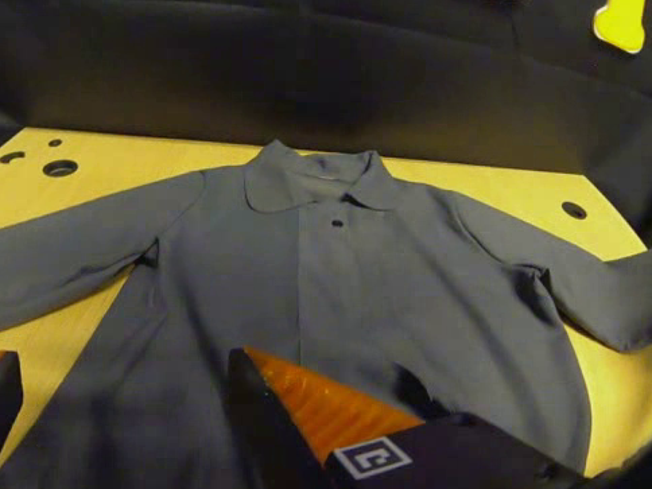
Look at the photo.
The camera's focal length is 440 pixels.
**Question:** depth of the garment seen at 313,305
In mm, please. Number only.
**Answer:** 404

**Question:** between the surface at 474,159 and the surface at 408,74 which is further from camera
**Answer:** surface at 474,159

**Question:** Looking at this photo, what's the depth of the surface at 53,455 (mm)? Number only.
**Answer:** 224

